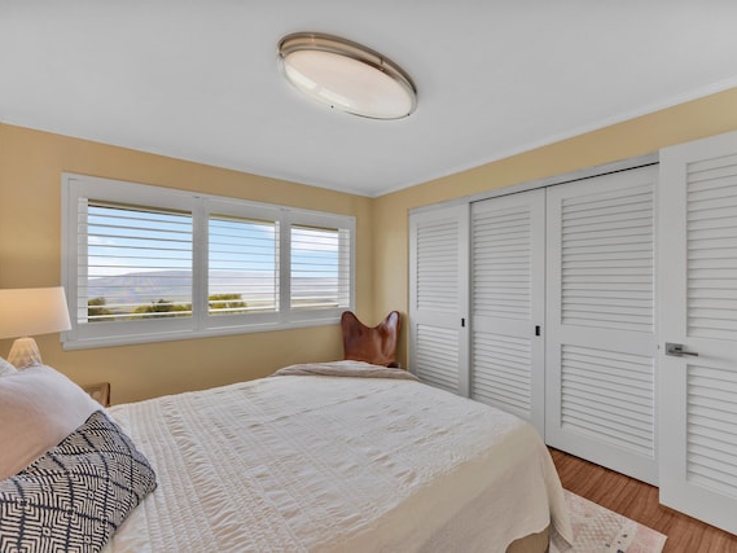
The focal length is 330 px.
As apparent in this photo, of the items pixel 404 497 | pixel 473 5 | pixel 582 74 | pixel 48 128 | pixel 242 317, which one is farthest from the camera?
pixel 242 317

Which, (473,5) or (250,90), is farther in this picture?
(250,90)

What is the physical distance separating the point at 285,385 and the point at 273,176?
6.85 feet

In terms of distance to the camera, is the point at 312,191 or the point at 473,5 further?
the point at 312,191

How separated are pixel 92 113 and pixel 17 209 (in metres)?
0.82

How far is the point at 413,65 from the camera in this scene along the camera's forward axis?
161 cm

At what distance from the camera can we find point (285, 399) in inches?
75.0

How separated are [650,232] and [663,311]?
20.2 inches

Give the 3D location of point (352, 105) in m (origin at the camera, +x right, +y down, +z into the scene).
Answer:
(-0.09, -1.00, 1.92)

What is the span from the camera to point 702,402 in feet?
5.70

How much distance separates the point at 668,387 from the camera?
184 cm

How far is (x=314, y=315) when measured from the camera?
361 cm

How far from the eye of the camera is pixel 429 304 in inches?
134

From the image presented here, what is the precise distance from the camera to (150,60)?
63.8 inches

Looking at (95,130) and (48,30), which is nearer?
(48,30)

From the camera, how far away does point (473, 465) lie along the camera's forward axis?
1.25 m

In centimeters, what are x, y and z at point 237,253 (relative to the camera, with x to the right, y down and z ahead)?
(-122, -22, 313)

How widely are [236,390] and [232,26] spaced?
1.90 metres

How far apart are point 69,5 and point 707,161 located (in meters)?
3.05

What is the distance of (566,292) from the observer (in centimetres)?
242

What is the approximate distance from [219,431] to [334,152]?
217cm

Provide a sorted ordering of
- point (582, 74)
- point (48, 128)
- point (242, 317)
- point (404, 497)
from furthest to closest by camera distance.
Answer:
point (242, 317)
point (48, 128)
point (582, 74)
point (404, 497)

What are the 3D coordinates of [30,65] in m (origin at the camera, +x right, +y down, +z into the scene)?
(-1.67, -1.05, 1.69)
